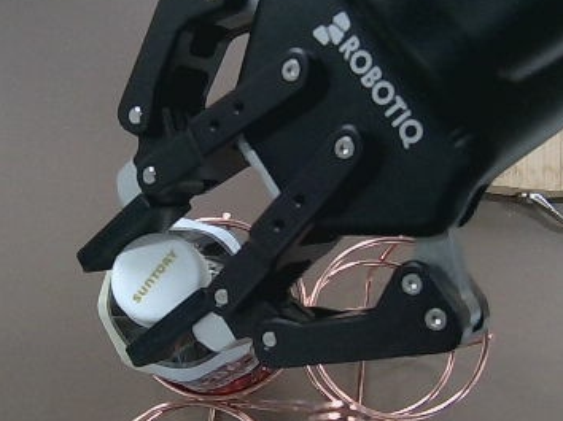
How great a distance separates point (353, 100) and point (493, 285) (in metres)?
0.33

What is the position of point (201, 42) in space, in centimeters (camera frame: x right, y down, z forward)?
(-2.4, -5.0, 22.1)

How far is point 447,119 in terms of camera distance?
17.4cm

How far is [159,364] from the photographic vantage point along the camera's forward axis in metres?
0.27

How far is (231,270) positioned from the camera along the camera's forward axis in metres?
0.21

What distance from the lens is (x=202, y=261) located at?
0.24 metres

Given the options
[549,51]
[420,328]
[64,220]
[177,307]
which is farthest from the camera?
[64,220]

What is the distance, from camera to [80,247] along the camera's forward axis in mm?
464

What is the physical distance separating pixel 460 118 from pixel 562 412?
1.140 ft

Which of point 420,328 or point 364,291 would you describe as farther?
point 364,291

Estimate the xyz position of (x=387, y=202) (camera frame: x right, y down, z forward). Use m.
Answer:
(0.026, -0.002, 0.185)

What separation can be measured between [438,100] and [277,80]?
0.04m

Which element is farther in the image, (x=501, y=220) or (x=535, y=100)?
(x=501, y=220)

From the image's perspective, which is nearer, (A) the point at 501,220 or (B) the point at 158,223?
(B) the point at 158,223

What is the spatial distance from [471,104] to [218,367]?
150 mm

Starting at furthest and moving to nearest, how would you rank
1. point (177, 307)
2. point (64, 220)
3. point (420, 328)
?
1. point (64, 220)
2. point (177, 307)
3. point (420, 328)

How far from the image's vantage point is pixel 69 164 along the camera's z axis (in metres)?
0.48

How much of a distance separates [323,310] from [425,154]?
60mm

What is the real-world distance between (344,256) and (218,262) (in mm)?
228

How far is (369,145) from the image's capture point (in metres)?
0.18

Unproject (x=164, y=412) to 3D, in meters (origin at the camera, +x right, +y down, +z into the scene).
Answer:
(-0.071, 0.122, 0.441)

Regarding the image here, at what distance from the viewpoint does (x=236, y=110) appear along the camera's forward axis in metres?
0.20

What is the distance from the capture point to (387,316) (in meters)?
0.19
